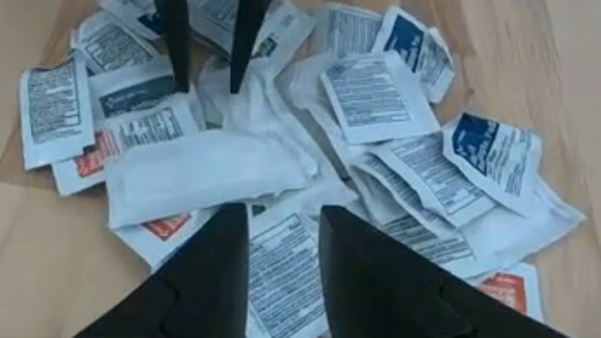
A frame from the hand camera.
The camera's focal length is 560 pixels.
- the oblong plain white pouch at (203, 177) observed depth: 0.232 meters
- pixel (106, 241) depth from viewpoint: 0.216 meters
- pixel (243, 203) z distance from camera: 0.231 meters
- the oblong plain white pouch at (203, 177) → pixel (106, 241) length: 0.046 meters
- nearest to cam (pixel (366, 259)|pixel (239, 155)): Pixel (366, 259)
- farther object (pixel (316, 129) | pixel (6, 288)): Pixel (316, 129)
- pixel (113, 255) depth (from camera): 0.214 meters
